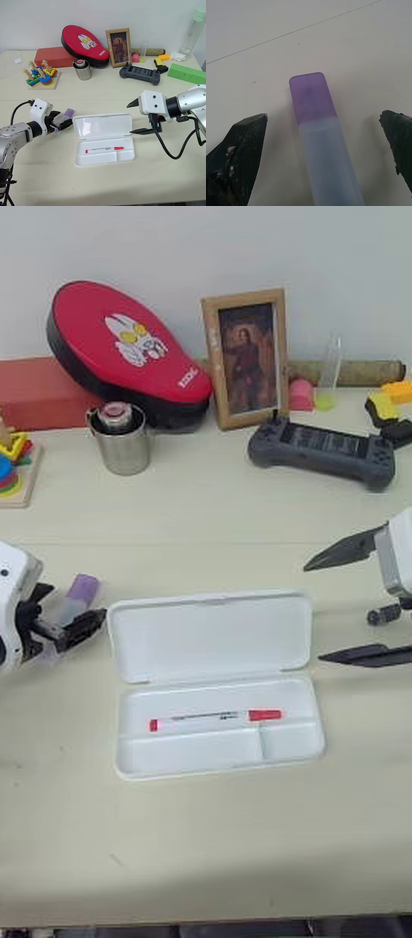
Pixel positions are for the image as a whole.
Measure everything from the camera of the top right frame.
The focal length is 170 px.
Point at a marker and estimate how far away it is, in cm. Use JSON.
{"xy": [313, 103], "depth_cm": 11.0}
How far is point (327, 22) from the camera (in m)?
0.177
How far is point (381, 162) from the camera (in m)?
0.104
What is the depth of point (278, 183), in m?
0.099
